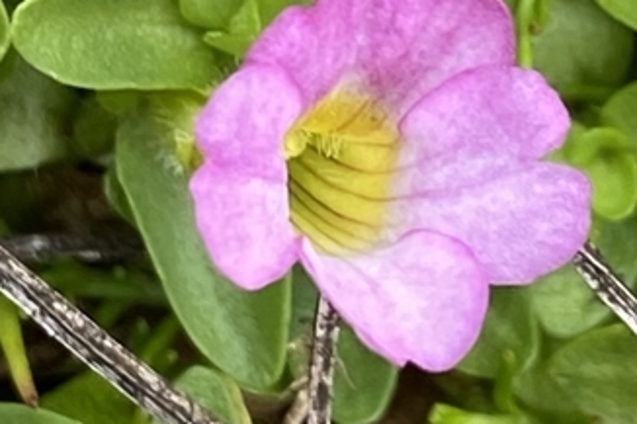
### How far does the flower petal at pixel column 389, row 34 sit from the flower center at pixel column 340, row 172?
1.0 cm.

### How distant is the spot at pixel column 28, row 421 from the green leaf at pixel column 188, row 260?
1.1 cm.

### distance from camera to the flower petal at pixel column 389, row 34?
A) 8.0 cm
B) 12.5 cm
B)

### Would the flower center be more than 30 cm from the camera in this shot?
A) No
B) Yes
A)

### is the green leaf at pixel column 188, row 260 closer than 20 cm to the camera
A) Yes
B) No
A)

